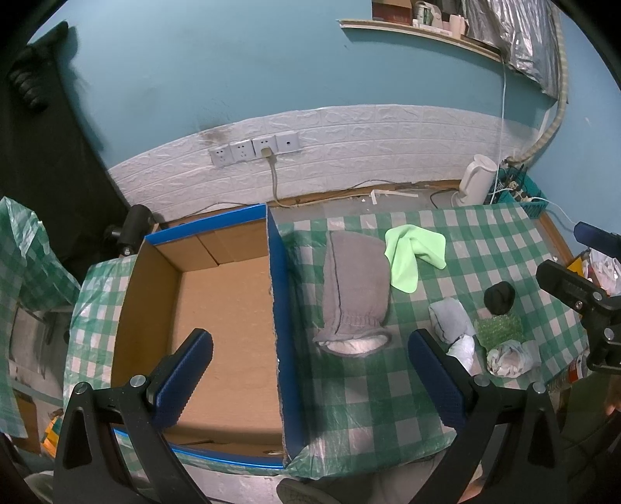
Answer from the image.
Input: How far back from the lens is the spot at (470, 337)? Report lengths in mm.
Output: 263 mm
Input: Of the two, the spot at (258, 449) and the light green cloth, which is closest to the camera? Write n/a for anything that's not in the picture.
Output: the spot at (258, 449)
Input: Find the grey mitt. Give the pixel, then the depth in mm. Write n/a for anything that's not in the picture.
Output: (355, 291), 295 mm
